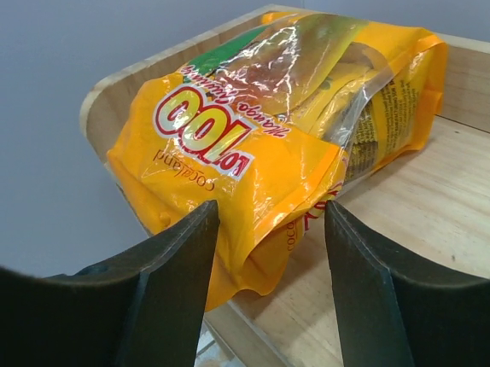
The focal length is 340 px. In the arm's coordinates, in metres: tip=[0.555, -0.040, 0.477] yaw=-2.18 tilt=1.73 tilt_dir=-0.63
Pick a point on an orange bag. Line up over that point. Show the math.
Orange bag: pixel (251, 128)
Going straight down, the gripper lands at: (270, 209)
Error right in the image ~ -0.004 m
Error up in the image ~ 0.024 m
Image right, in the arm's axes = (cos(yaw), sin(yaw)) = (cos(-2.18), sin(-2.18)) = (-0.572, -0.820)
Image up, in the arm's axes = (-sin(yaw), cos(yaw)) = (0.820, -0.572)
Move = error right * image right + error up * image up = -0.004 * (-0.572, -0.820) + 0.024 * (0.820, -0.572) = (0.022, -0.010) m
Target = tip + move = (0.555, -0.040) + (0.022, -0.010) = (0.577, -0.050) m
Length of the move = sqrt(0.022**2 + (-0.010)**2) = 0.024 m
Already lined up (within 0.02 m)? 0.024 >= 0.02, so no
